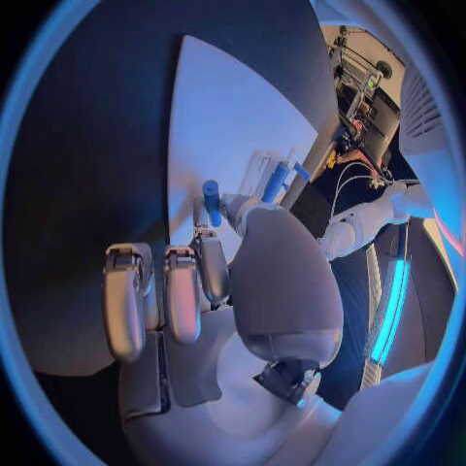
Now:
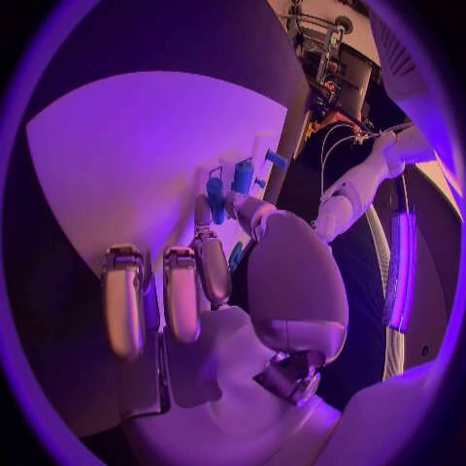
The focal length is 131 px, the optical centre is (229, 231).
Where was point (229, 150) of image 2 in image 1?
[275, 148]
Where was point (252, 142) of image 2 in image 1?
[289, 149]
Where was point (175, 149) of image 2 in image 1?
[250, 129]
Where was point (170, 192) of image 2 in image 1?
[236, 157]
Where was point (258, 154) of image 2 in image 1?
[291, 161]
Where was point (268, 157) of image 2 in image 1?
[295, 167]
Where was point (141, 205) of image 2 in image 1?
[219, 154]
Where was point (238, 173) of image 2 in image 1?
[279, 167]
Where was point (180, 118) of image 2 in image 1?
[259, 111]
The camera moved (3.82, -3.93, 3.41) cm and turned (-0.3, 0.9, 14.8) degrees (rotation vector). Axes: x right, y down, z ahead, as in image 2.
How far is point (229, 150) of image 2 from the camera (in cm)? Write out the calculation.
In image 1: (275, 148)
Lens distortion: too large to triangulate
Estimated depth: about 14.4 cm
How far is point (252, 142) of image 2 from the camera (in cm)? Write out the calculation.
In image 1: (289, 149)
Lens distortion: too large to triangulate
Estimated depth: about 18.1 cm
